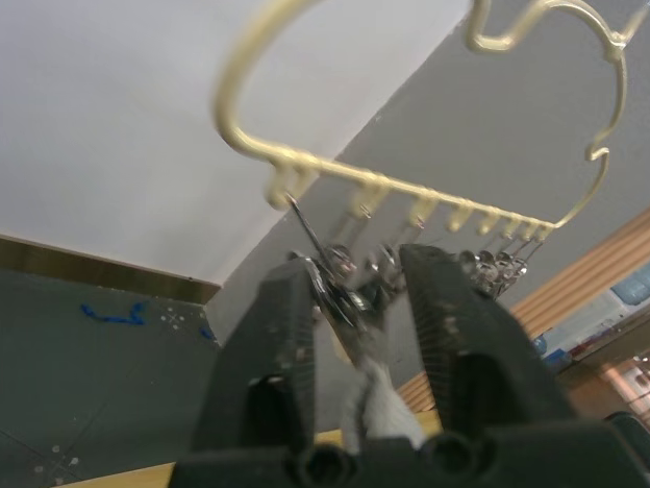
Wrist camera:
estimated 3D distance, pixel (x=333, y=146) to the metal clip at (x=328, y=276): 1035 mm
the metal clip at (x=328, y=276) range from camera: 108 mm
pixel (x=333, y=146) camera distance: 1107 mm
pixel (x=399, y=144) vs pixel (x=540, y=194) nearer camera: pixel (x=540, y=194)
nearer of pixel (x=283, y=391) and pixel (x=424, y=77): pixel (x=283, y=391)
